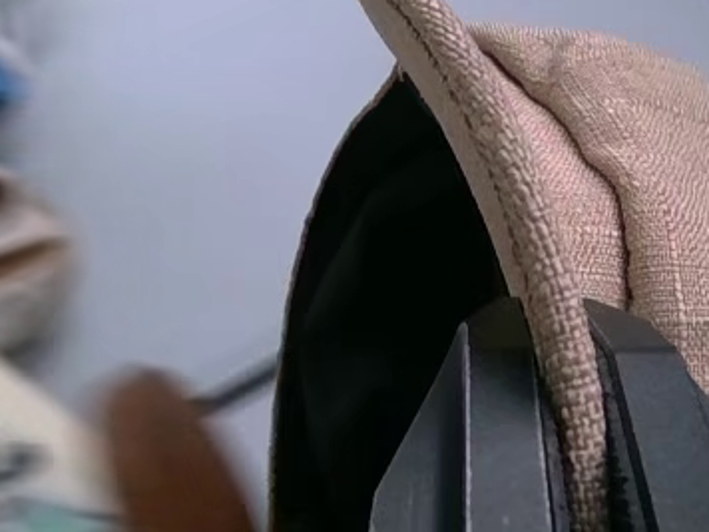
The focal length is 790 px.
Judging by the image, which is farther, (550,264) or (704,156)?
(704,156)

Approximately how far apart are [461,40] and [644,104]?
0.192 ft

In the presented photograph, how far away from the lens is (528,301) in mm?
77

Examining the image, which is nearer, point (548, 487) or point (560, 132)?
point (548, 487)

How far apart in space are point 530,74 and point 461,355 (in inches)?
3.20

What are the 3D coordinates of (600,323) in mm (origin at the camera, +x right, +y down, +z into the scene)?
(26, 6, 80)

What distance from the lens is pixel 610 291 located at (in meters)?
0.109

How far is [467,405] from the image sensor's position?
6.9 centimetres

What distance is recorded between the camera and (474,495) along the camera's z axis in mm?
62

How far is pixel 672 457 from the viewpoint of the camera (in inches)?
2.48

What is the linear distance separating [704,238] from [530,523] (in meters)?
0.072

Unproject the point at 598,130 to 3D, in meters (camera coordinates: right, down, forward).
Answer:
(0.040, -0.022, 0.126)

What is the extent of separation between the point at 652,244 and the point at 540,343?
0.154 feet

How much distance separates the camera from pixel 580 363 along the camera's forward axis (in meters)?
0.071

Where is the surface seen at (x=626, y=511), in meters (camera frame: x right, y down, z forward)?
(0.022, 0.020, 0.062)

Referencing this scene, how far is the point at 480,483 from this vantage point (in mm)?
63

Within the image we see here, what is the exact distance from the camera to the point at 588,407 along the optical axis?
0.069 meters

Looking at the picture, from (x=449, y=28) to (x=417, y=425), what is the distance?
5.1cm

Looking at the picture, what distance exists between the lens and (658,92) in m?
0.144

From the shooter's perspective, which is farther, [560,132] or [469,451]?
[560,132]
